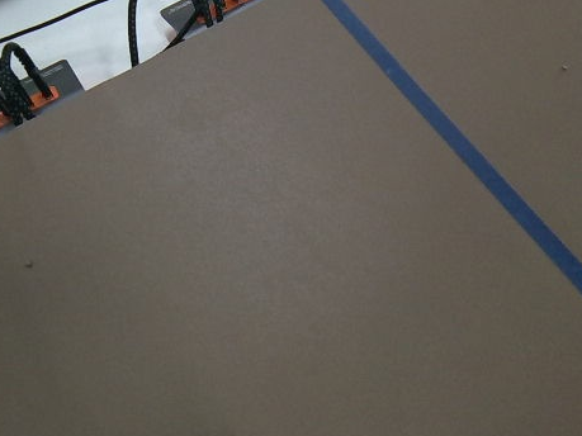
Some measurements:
the point at (410,91) depth from viewpoint: 32.1 cm
the point at (121,344) camera depth: 26.4 cm
depth at the point at (534,340): 26.0 cm
viewer distance to the point at (148,235): 28.8 cm
depth order the point at (123,50) vs the point at (543,402) - farther: the point at (123,50)
the point at (426,354) z-depth: 25.9 cm
the point at (121,344)–the point at (410,91) distance: 19.8 cm
est. distance the point at (123,50) to the point at (426,354): 33.9 cm
